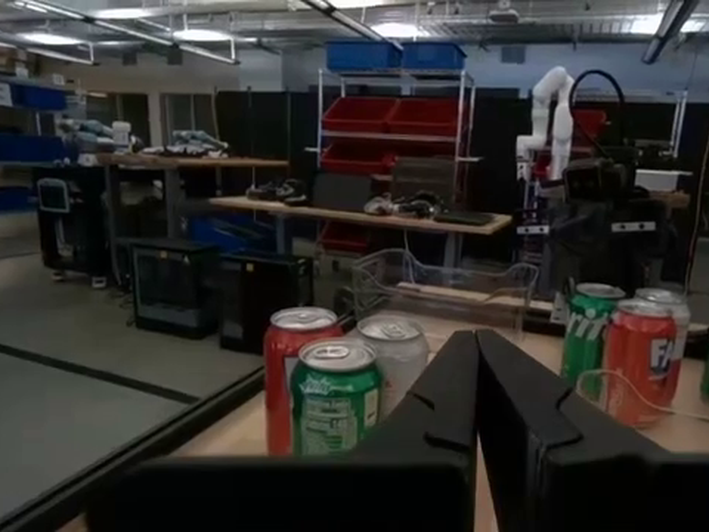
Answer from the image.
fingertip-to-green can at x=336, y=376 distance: 21.2 centimetres.
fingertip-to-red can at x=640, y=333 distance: 41.0 centimetres.
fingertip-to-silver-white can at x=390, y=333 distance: 27.5 centimetres.
